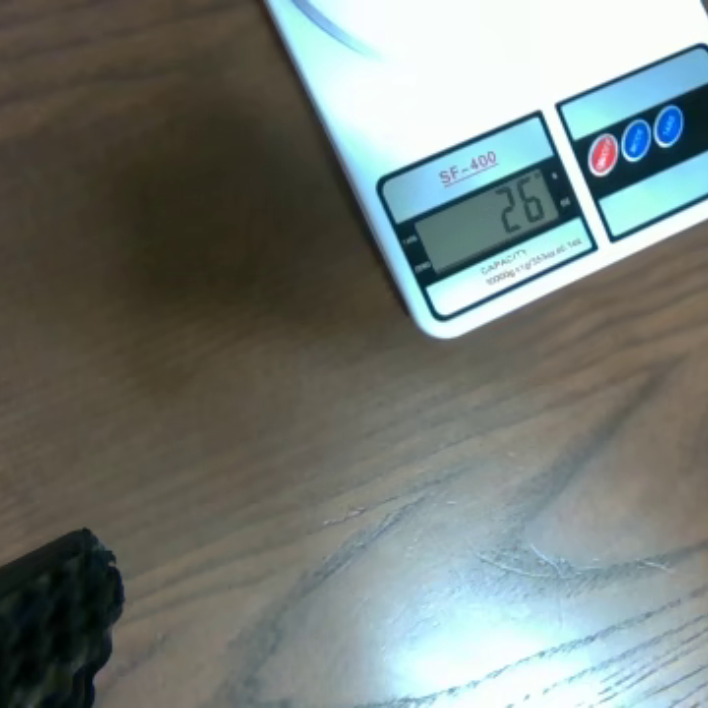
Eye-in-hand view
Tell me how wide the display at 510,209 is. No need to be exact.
~0.02 m.

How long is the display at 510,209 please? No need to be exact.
~0.05 m.

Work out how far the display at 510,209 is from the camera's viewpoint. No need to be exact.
~0.23 m.

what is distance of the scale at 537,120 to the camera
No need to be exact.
~0.23 m.

